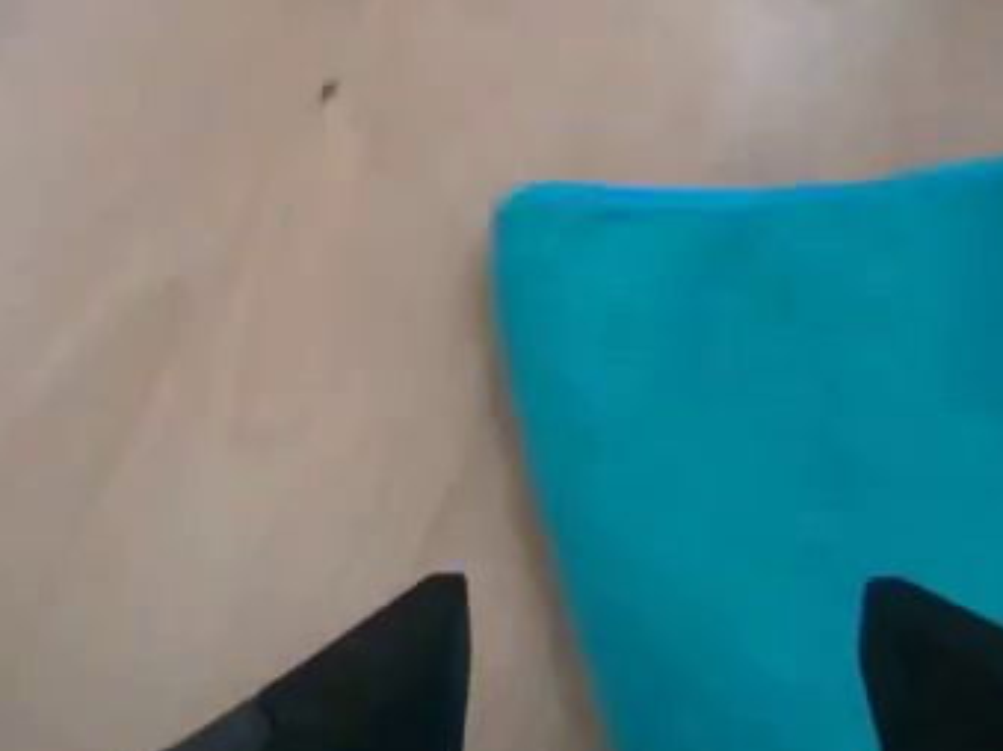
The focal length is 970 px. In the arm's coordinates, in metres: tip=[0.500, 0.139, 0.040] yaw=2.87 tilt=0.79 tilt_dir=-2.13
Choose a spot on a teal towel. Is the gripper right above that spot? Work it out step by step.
Teal towel: pixel (936, 376)
Spot straight below the gripper: (545, 705)
Gap right in the picture ≈ 0.070 m
Gap up in the picture ≈ 0.061 m
Picture right, in the arm's axes = (cos(yaw), sin(yaw)) = (cos(2.87), sin(2.87)) = (-0.963, 0.268)
Picture up, in the arm's axes = (-sin(yaw), cos(yaw)) = (-0.268, -0.963)
Move = gap right × picture right + gap up × picture up = 0.070 × (-0.963, 0.268) + 0.061 × (-0.268, -0.963) = (-0.084, -0.040) m
Target = tip + move = (0.500, 0.139) + (-0.084, -0.040) = (0.416, 0.099) m
Length of the move = √((-0.084)² + (-0.040)²) = 0.093 m
Lined up (within 0.02 m)? 0.093 ≥ 0.02, so no
